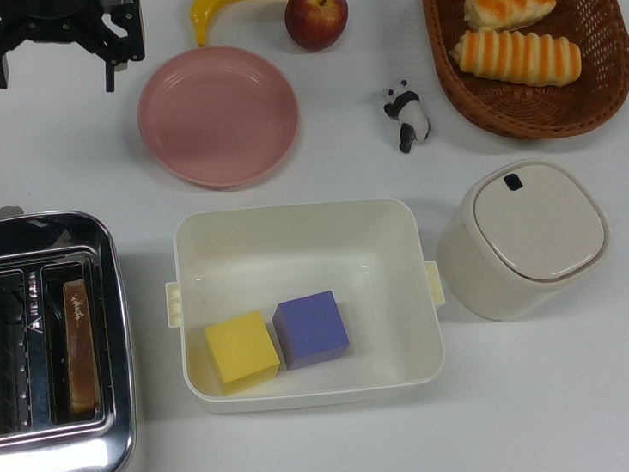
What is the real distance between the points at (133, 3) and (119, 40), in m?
0.051
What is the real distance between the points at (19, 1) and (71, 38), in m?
0.065
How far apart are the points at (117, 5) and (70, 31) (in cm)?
4.2
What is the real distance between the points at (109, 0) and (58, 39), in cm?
5.4
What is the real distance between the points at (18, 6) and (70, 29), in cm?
5.2
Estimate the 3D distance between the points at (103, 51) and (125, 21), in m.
0.040
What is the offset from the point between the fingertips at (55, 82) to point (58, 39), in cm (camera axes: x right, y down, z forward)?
1.6, -2.6, -6.1
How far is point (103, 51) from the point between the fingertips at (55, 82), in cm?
7.1
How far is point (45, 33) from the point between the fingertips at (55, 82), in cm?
7.4
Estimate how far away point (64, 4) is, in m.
0.561
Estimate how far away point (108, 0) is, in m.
0.606
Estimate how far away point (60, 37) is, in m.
0.620
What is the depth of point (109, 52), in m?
0.637
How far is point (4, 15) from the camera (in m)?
0.596
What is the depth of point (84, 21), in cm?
60.7
